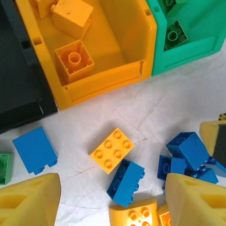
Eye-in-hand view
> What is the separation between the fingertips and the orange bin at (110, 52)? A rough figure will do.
Approximately 8 in.
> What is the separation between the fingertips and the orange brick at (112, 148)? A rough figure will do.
Approximately 5 in.
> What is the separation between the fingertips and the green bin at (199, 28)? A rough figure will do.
Approximately 11 in.
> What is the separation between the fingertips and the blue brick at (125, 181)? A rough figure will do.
Approximately 5 in.
